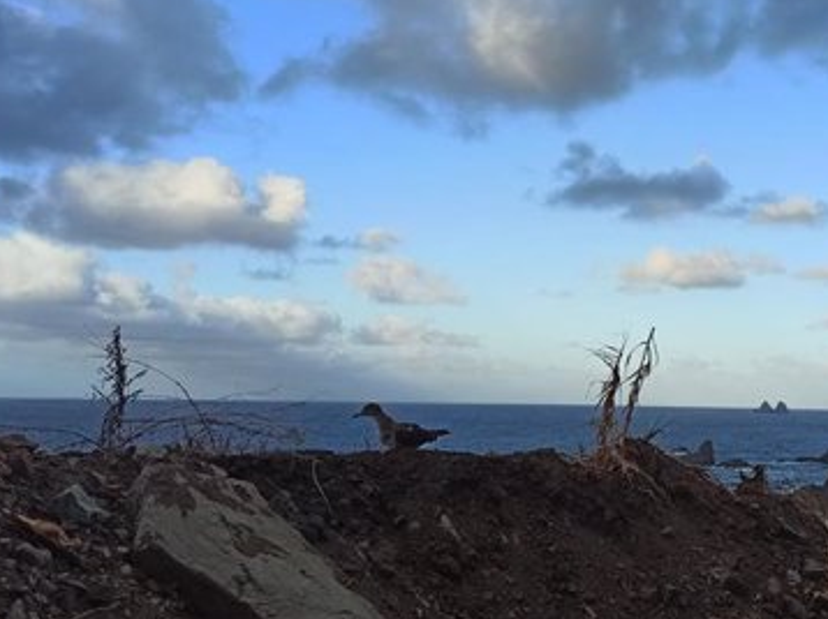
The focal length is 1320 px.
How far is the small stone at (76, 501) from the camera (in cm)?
599.6
